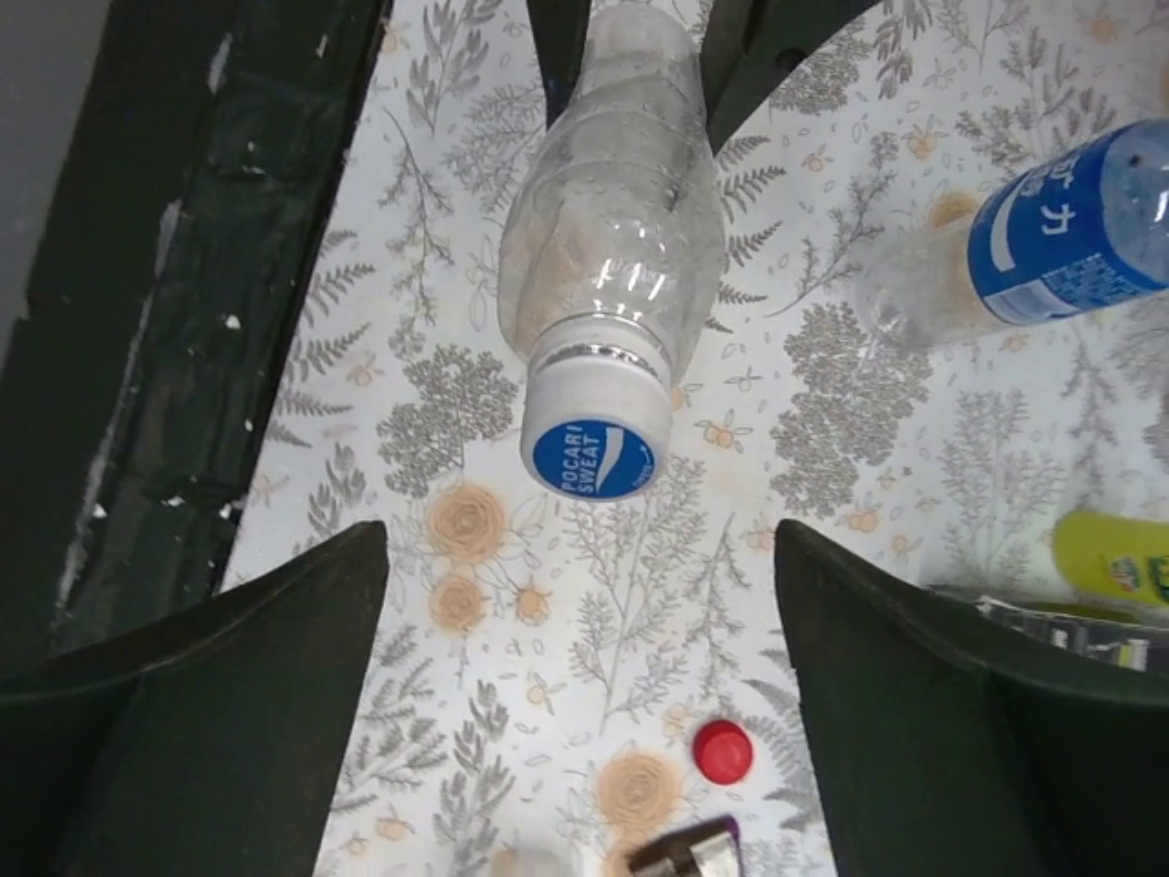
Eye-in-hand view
From where the picture was taken, the red cap at [724, 753] is about 381 millimetres away.
To fit around the red cap at [724, 753], the fingers should spread 30 millimetres.
Going straight from the red cap at [724, 753] to the unlabelled bottle at [610, 251] covers 310 millimetres.
